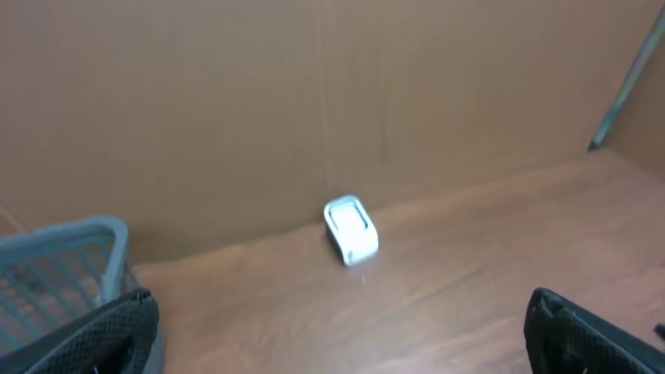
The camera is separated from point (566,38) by 733 mm.
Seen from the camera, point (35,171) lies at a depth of 618 mm.
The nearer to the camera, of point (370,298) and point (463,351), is point (463,351).
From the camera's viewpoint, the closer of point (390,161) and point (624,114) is point (390,161).
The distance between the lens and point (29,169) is 613 mm.
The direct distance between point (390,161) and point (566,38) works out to 467 mm.
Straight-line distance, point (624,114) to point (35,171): 1431 mm.
